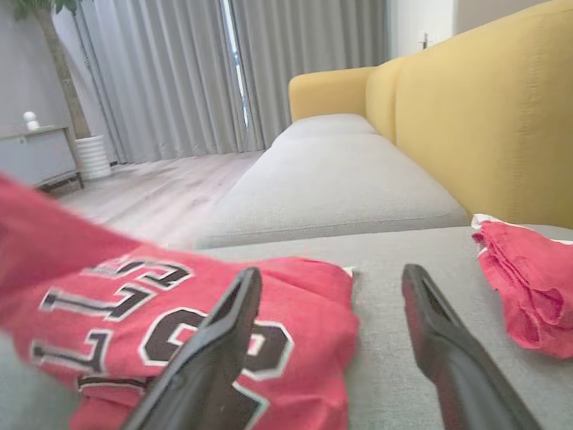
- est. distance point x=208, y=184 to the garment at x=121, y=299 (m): 2.42
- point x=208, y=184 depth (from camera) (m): 2.59
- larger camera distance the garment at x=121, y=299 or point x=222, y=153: point x=222, y=153
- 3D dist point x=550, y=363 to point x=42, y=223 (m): 0.35
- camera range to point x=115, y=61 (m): 3.74
